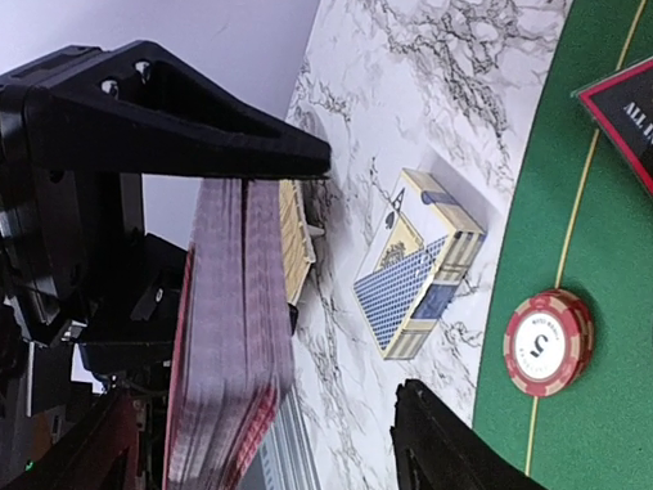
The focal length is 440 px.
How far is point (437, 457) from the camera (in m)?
0.067
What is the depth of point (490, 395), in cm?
16.7
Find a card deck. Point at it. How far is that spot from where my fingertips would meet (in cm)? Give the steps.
Where the fingertips would meet: pixel (266, 408), depth ≈ 9.4 cm
Card deck: pixel (232, 329), depth ≈ 6.6 cm
Ahead = object depth - fingertip depth = 6.6 - 9.4 = -2.8 cm
Right of the fingertips ≈ -0.6 cm
Down from the fingertips ≈ -2.9 cm
Total distance = √(ahead² + right² + down²) = √((-2.8)² + (-0.6)² + (-2.9)²) = 4.1 cm
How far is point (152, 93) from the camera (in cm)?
14.0
